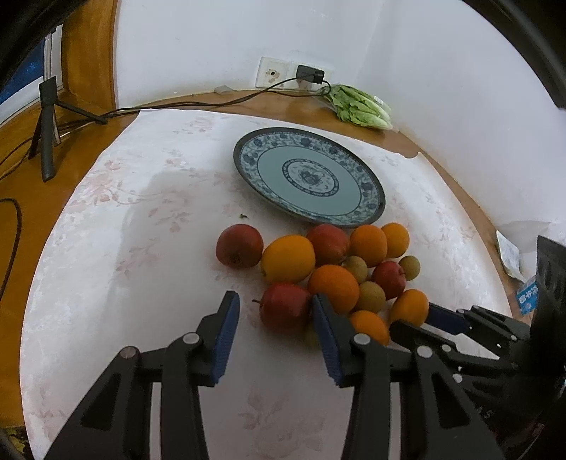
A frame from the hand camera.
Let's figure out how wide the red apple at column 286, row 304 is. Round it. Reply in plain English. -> Close to 1 inch.
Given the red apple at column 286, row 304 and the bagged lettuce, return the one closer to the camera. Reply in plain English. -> It looks like the red apple is nearer.
